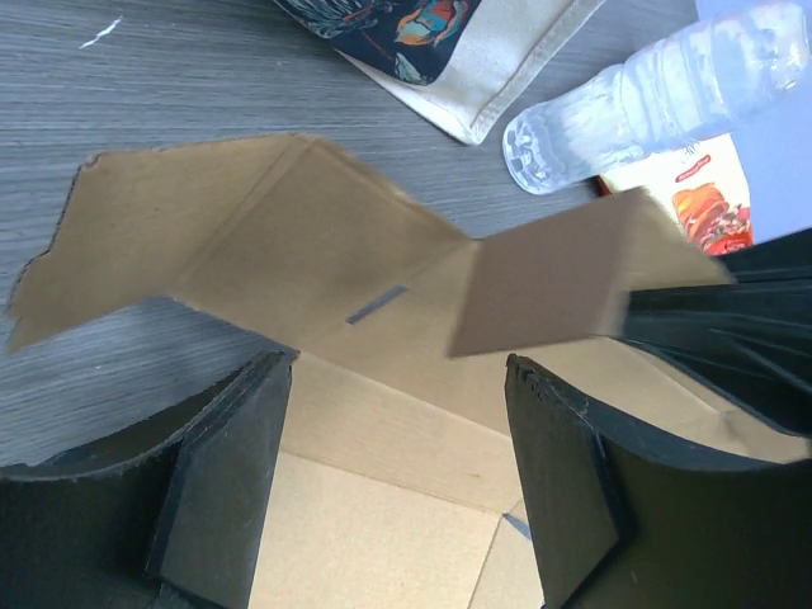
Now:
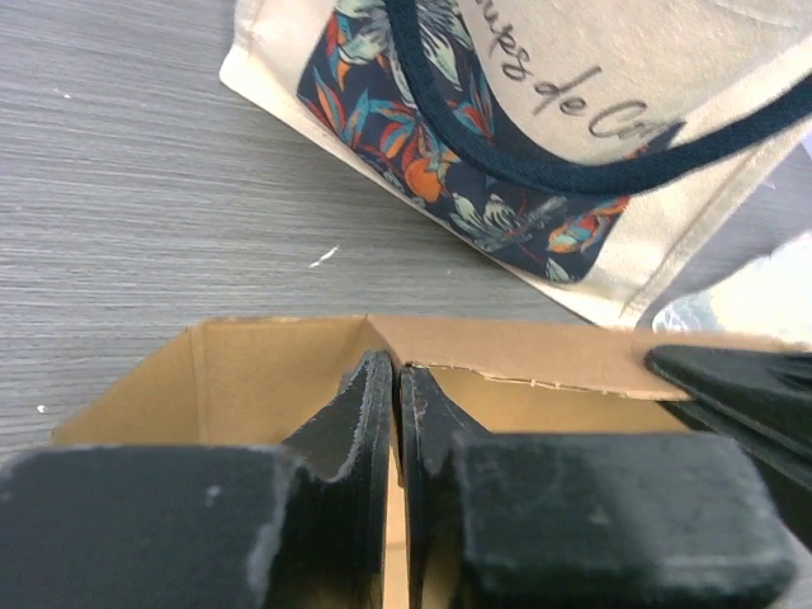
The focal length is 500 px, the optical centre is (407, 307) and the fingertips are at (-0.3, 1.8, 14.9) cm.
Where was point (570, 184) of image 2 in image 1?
out of view
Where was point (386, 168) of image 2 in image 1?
out of view
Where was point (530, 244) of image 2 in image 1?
[376, 32]
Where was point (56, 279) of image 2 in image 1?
out of view
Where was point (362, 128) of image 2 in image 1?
out of view
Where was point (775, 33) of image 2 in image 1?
out of view
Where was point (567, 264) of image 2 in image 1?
[418, 61]
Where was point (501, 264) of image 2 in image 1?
[345, 56]
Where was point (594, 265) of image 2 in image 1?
[448, 64]
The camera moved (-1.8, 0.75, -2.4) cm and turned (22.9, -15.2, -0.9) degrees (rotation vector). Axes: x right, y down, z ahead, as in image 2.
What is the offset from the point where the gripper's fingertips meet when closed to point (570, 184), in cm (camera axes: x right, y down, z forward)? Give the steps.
Same point in image 1: out of view, so can't triangulate
Estimated depth ≈ 20.8 cm
Right of the camera = (x - centre x) · depth / focal length = (570 - 407) · 20.8 / 500 = 6.8 cm
Down from the camera = (y - centre y) · depth / focal length = (184 - 307) · 20.8 / 500 = -5.1 cm
Offset = (right, down, depth) - fingertips = (6.8, -5.1, 20.8) - (-0.3, 1.8, 14.9) = (7.1, -6.9, 5.9) cm
Between the fingers? no
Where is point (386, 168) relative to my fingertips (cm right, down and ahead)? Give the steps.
Same point in image 1: out of view, so can't triangulate
Estimated depth ≈ 31.1 cm
Right of the camera = (x - centre x) · depth / focal length = (386 - 407) · 31.1 / 500 = -1.3 cm
Down from the camera = (y - centre y) · depth / focal length = (168 - 307) · 31.1 / 500 = -8.6 cm
Offset = (right, down, depth) - fingertips = (-1.3, -8.6, 31.1) - (-0.3, 1.8, 14.9) = (-1.0, -10.4, 16.2) cm
Between the fingers? no
